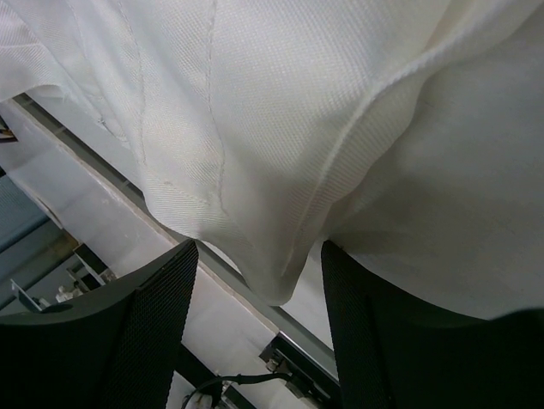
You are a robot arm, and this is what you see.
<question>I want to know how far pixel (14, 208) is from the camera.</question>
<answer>3809 millimeters.</answer>
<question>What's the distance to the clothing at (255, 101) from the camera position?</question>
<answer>93 millimeters.</answer>
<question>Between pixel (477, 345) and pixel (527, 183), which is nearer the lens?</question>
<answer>Pixel (477, 345).</answer>
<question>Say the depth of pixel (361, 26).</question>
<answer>67 millimeters.</answer>
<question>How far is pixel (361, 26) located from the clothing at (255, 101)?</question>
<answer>35 millimeters.</answer>
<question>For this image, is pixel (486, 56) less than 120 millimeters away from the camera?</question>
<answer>Yes.</answer>
